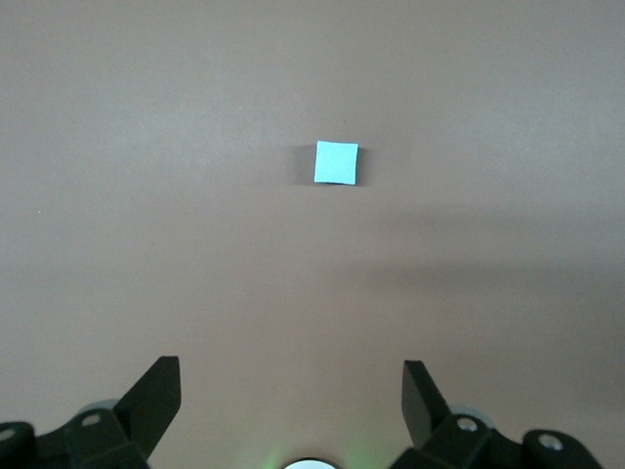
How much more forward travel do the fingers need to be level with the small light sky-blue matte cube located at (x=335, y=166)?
40.0 centimeters
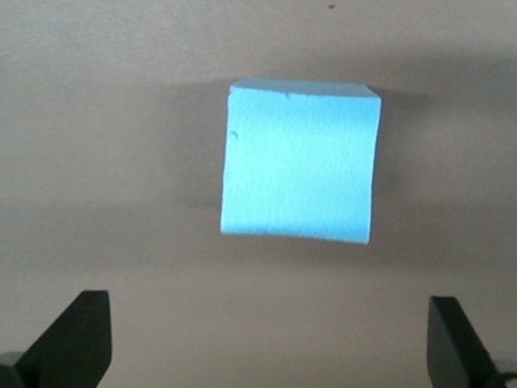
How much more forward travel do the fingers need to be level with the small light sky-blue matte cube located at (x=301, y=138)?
4.8 centimeters
